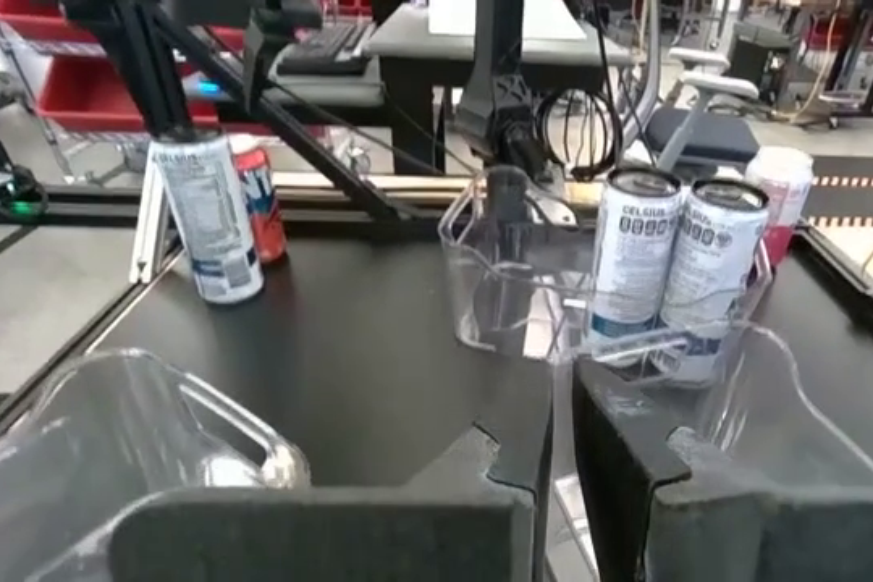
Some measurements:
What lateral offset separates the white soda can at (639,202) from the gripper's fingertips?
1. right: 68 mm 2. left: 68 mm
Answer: 1
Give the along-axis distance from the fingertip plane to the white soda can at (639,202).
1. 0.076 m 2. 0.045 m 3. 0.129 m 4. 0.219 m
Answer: 4
